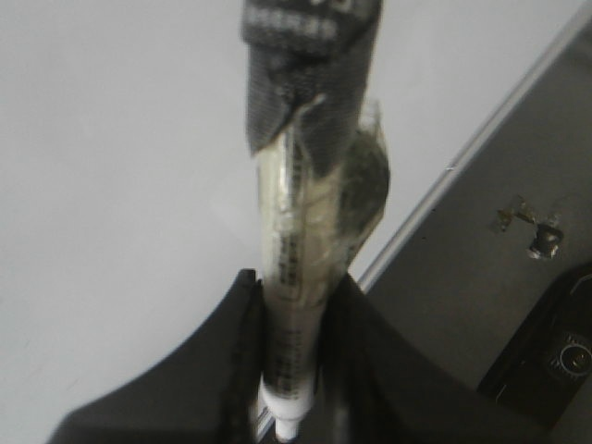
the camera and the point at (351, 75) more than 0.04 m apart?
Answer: Yes
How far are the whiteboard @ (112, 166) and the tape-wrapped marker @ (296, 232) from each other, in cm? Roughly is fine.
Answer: roughly 18 cm
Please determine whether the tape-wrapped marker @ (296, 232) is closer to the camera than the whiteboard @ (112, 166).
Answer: Yes
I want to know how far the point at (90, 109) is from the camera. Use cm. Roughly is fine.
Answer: 22 cm or so.
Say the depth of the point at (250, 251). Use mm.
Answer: It's about 302 mm away.
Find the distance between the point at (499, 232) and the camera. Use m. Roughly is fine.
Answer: Looks like 1.01 m.
